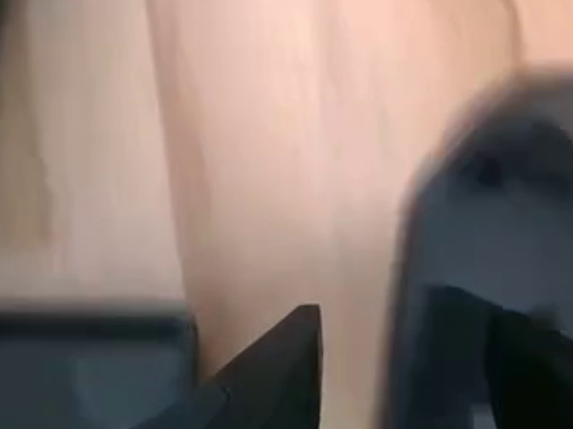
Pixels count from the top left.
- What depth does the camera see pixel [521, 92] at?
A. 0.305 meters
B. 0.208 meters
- B.
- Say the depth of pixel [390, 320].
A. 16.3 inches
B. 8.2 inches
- B.
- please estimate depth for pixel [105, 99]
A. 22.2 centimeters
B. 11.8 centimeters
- A.
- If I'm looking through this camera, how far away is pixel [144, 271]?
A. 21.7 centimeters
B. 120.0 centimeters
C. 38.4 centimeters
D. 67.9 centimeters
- A.
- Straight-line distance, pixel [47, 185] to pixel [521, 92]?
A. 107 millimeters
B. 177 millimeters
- B.
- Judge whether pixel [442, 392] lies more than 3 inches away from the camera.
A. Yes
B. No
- A.
